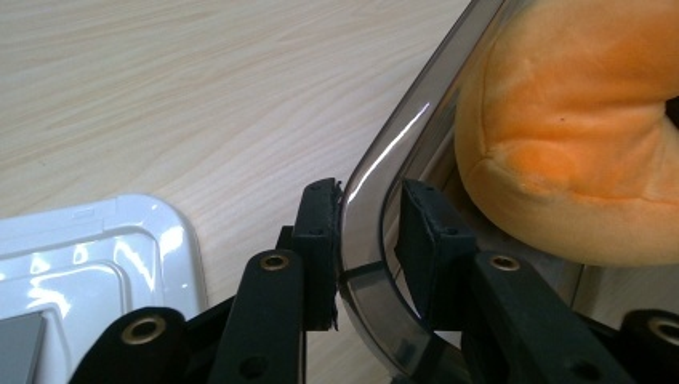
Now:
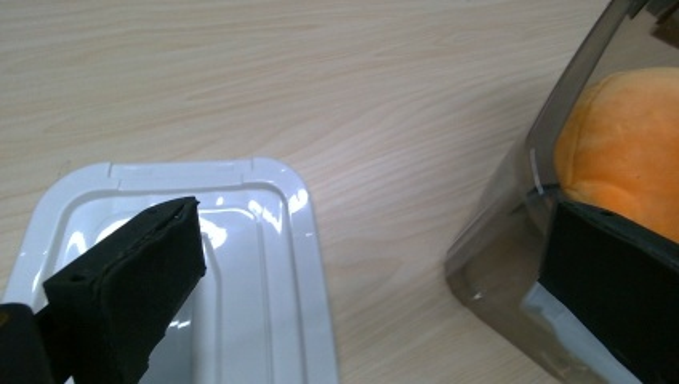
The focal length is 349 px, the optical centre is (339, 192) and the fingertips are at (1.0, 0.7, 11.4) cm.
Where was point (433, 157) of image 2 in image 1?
[349, 158]
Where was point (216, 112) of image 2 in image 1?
[81, 142]
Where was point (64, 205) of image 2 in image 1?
out of view
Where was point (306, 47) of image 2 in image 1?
[195, 41]
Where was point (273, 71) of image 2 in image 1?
[152, 78]
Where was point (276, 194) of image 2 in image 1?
[148, 237]
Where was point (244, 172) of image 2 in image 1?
[106, 215]
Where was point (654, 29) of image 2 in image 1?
out of view
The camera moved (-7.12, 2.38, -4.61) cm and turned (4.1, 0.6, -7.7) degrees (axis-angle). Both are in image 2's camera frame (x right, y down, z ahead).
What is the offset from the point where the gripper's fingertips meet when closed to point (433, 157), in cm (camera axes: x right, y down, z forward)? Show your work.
Match in image 1: (349, 158)
Lens distortion: small
Corrected for the turn = (349, 158) rotated by (-4.1, -0.6, 7.7) degrees = (348, 184)
Parallax in x = 348 - 433 = -85 px
Pixels from centre = 348 - 339 = 9 px
Depth = (focal length · move right - pixels from centre · move ahead) / parallax = (349 · (-7.12) - 9 · (-4.61)) / (-85) = (-2484.88 - (-41.49)) / (-85) = -2443.39 / (-85) = 28.7 cm
Right of the camera = (x - centre x) · depth / focal length = (433 - 339) · 28.7 / 349 = 7.7 cm
Down from the camera = (y - centre y) · depth / focal length = (157 - 192) · 28.7 / 349 = -2.9 cm
From the fingertips = (right, down, depth) - fingertips = (7.7, -2.9, 28.7) - (1.0, 0.7, 11.4) = (6.7, -3.6, 17.3) cm
If I closed now, would that point be between the fingertips? no
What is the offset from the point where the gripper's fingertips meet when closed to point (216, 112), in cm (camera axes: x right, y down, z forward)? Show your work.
Match in image 1: (81, 142)
Lens distortion: small
Corrected for the turn = (81, 142) rotated by (-4.1, -0.6, 7.7) degrees = (86, 133)
Parallax in x = 86 - 216 = -130 px
Pixels from centre = 86 - 339 = -253 px
Depth = (focal length · move right - pixels from centre · move ahead) / parallax = (349 · (-7.12) - (-253) · (-4.61)) / (-130) = (-2484.88 - 1166.33) / (-130) = -3651.21 / (-130) = 28.1 cm
Right of the camera = (x - centre x) · depth / focal length = (216 - 339) · 28.1 / 349 = -9.9 cm
Down from the camera = (y - centre y) · depth / focal length = (112 - 192) · 28.1 / 349 = -6.4 cm
From the fingertips = (right, down, depth) - fingertips = (-9.9, -6.4, 28.1) - (1.0, 0.7, 11.4) = (-10.9, -7.1, 16.7) cm
If I closed now, would that point be between the fingertips? no
